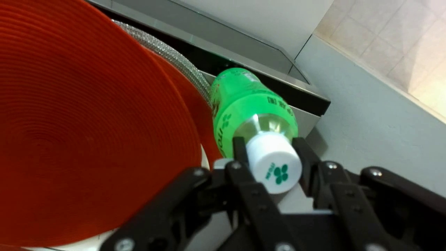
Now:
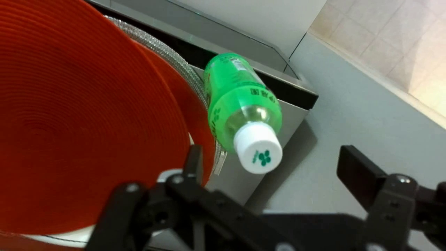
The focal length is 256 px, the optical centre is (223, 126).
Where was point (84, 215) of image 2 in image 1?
[87, 226]
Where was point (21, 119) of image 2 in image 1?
[22, 130]
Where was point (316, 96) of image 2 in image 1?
[328, 102]
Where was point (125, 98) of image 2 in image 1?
[134, 108]
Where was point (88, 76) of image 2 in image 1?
[95, 84]
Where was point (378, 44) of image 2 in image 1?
[378, 43]
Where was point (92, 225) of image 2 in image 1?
[96, 236]
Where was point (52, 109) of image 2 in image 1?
[56, 119]
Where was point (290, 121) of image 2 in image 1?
[302, 130]
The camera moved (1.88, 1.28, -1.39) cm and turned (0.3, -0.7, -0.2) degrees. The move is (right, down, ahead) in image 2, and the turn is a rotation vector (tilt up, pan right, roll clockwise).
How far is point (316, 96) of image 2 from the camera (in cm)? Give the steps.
Same point in image 1: (328, 102)
Lens distortion: small
Corrected for the turn = (328, 102) rotated by (-0.3, 0.7, 0.2) degrees = (332, 104)
Disparity in x = 332 - 316 = 16 px
Pixels from centre = 332 - 223 = 109 px
Depth = (focal length · move right - pixels from centre · move ahead) / disparity = (256 · 1.88 - 109 · (-1.39)) / 16 = (481.28 - (-151.51)) / 16 = 632.79 / 16 = 39.5 cm
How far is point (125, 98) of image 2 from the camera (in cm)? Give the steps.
Same point in image 1: (134, 108)
Lens distortion: small
Corrected for the turn = (134, 108) rotated by (-0.3, 0.7, 0.2) degrees = (138, 109)
Disparity in x = 138 - 125 = 13 px
Pixels from centre = 138 - 223 = -85 px
Depth = (focal length · move right - pixels from centre · move ahead) / disparity = (256 · 1.88 - (-85) · (-1.39)) / 13 = (481.28 - 118.15) / 13 = 363.13 / 13 = 27.9 cm
